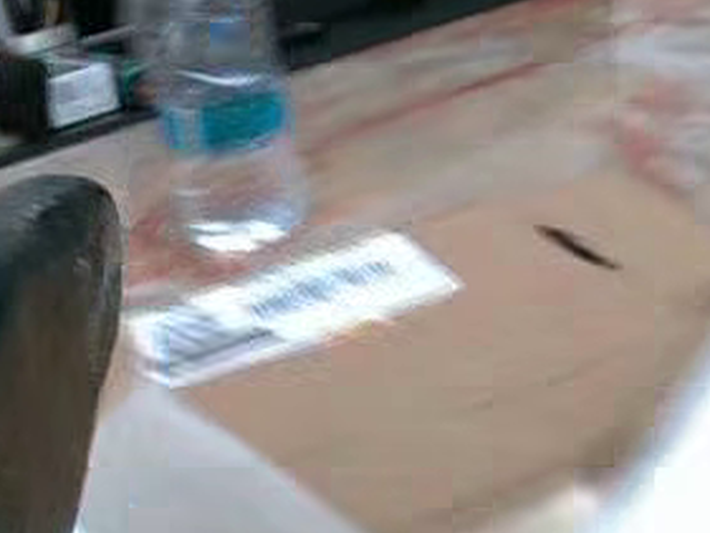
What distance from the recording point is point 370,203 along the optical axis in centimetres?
42.6

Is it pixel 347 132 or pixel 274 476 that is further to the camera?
pixel 347 132

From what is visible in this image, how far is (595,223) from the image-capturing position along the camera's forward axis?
344 mm

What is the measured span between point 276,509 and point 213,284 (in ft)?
0.451

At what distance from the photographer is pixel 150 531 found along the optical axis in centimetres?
23.5

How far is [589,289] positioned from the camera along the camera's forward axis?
1.007 ft

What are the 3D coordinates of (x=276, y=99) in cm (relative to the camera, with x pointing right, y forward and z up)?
(-3.2, 40.4, 6.6)

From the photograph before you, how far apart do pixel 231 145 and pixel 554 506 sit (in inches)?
8.53

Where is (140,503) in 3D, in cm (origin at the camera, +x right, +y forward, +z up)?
(-5.2, 24.2, -5.7)

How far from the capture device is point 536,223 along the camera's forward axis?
13.83 inches

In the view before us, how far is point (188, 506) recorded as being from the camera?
241 mm

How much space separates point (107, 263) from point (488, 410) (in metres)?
0.182

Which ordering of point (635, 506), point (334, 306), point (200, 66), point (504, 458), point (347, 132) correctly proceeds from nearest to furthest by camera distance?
1. point (635, 506)
2. point (504, 458)
3. point (334, 306)
4. point (200, 66)
5. point (347, 132)

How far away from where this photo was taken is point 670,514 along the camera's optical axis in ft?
0.584

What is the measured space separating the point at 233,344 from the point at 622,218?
0.137 meters

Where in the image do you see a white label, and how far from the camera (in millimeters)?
[296, 306], 324 millimeters

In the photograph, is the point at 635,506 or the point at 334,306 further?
the point at 334,306

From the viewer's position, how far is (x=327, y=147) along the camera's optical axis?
1.658 feet
